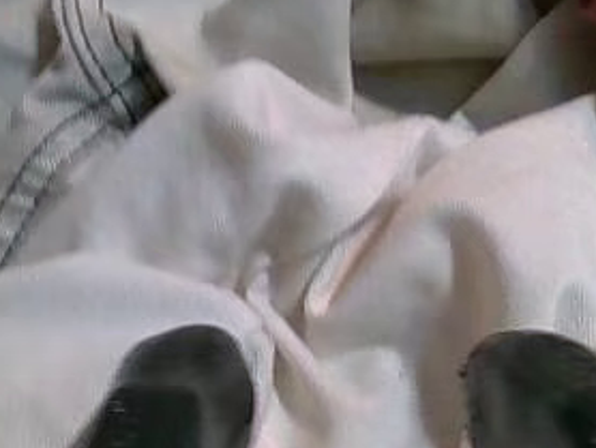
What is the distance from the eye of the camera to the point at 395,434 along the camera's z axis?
13.5cm

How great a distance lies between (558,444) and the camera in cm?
7.5

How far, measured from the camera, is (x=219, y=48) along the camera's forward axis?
0.623 feet

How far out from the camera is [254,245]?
0.15 meters

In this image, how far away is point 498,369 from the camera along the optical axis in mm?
93

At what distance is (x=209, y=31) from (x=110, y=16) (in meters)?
0.02

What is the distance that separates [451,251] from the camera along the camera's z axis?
15.0cm

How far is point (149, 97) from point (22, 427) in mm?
77

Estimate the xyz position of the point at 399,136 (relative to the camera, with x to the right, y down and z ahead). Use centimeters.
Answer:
(1.9, -1.6, 16.6)

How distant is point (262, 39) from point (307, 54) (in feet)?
0.03

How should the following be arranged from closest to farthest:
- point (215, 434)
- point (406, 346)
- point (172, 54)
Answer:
point (215, 434), point (406, 346), point (172, 54)

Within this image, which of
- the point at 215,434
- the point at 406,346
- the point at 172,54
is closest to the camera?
the point at 215,434

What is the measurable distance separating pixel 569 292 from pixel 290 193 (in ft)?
0.16

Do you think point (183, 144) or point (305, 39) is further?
point (305, 39)

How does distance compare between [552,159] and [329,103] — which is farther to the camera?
[329,103]

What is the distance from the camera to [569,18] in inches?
7.55

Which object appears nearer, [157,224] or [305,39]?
[157,224]

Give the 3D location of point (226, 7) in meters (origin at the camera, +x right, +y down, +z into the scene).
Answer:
(-0.016, -0.047, 0.194)

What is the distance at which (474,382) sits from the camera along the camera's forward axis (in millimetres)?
100

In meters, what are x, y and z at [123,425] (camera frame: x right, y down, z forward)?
(-0.015, 0.017, 0.074)

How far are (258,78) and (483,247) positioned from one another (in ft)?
0.17

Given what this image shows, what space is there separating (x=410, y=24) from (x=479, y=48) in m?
0.02

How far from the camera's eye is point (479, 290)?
0.466 feet
